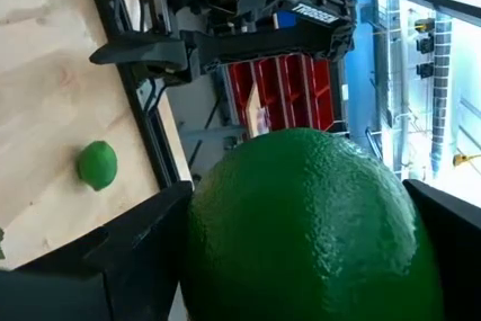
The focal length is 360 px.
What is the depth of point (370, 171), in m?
0.084
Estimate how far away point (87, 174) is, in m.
0.489
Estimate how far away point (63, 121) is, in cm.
48.4
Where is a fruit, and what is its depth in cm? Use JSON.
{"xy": [309, 259], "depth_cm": 7.0}
